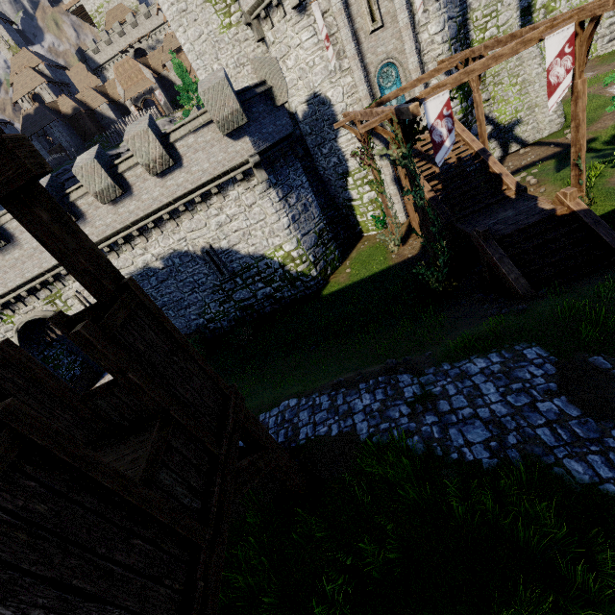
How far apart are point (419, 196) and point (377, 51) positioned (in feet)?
36.9

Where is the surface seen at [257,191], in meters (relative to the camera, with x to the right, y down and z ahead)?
(-2.68, -6.14, 16.31)

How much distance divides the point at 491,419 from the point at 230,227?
15.3 metres

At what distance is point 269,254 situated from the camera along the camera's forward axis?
18.2m

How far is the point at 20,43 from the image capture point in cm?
5206

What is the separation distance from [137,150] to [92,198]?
374 centimetres

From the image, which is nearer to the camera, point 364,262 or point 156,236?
point 156,236

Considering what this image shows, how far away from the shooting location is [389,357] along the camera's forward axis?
10359 mm

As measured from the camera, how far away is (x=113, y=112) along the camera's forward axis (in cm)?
5212

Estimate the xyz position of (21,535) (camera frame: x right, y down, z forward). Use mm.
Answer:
(-1721, 1374, 1852)

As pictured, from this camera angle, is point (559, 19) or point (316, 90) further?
point (316, 90)

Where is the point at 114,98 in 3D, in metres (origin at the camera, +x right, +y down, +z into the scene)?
(-33.23, -36.04, 53.03)

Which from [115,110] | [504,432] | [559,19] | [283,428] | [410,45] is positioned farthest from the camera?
[115,110]

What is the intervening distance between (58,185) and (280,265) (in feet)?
38.9

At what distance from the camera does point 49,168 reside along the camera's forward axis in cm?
285

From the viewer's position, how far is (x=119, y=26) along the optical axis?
56656mm

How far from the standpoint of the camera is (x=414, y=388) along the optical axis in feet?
23.7

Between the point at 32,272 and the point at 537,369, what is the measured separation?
2307 centimetres

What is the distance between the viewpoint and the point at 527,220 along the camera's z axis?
1116cm

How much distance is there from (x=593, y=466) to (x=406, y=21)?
20470 millimetres

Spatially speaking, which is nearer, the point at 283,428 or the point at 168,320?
the point at 168,320

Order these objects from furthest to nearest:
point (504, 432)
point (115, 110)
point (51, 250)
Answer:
point (115, 110), point (504, 432), point (51, 250)

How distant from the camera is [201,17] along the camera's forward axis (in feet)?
59.5
